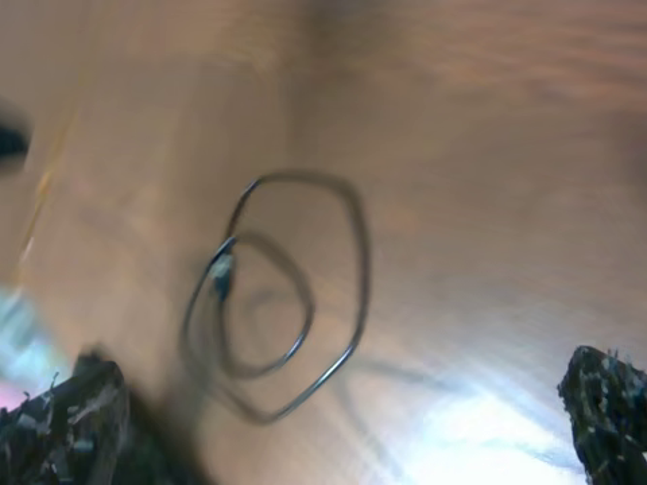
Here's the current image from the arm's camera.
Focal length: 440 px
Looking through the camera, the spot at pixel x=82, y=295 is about 614mm away.
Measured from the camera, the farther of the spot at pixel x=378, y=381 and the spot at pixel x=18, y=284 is the spot at pixel x=18, y=284.
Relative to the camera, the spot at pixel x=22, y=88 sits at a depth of 712mm.
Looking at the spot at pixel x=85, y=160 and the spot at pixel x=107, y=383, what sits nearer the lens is the spot at pixel x=107, y=383.
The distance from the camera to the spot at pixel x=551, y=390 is 231mm.
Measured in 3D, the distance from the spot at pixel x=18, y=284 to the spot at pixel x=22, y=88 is 341mm.
